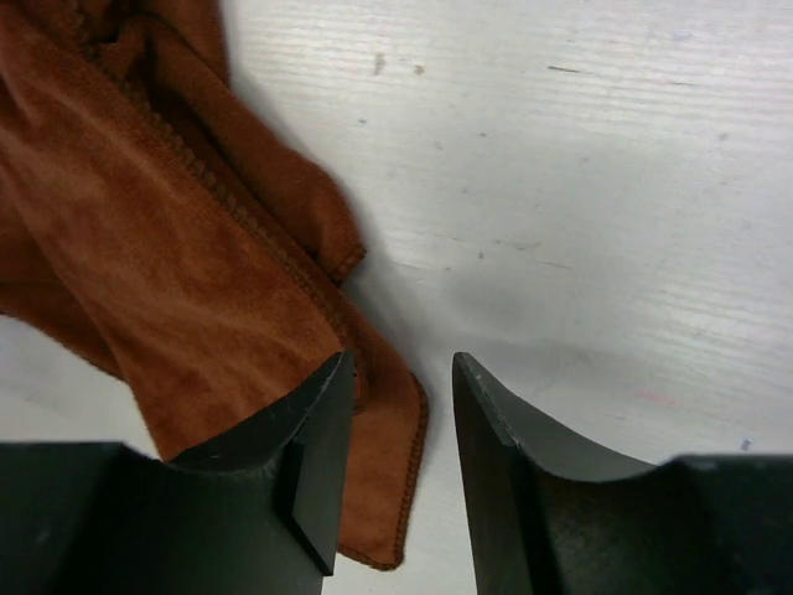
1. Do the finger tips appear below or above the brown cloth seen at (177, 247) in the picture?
below
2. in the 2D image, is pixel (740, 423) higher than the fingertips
no
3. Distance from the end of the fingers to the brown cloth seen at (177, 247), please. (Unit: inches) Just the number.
3.9
